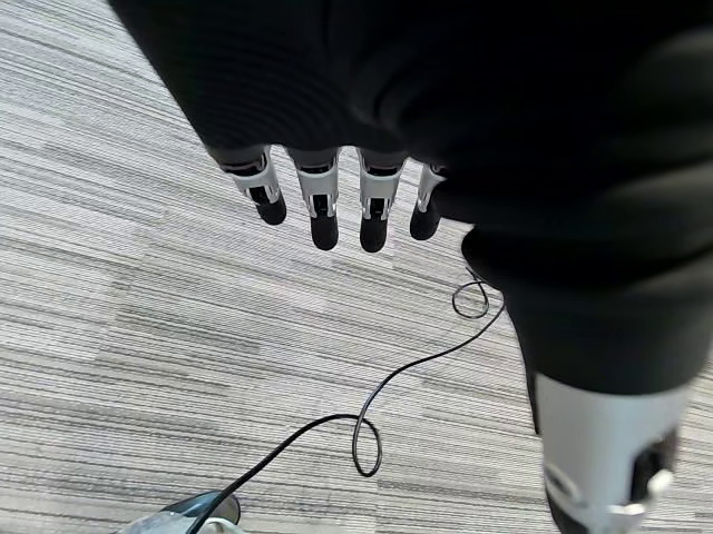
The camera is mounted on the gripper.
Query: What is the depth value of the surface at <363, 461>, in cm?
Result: 62.8 centimetres
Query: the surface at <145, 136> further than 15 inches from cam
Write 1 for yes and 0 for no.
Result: 1
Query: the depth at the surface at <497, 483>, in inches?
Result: 27.5 inches
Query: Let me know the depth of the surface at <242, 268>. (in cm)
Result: 66.3 centimetres
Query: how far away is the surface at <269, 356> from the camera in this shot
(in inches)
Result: 24.7 inches
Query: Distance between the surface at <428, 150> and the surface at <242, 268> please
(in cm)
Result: 64.5 centimetres
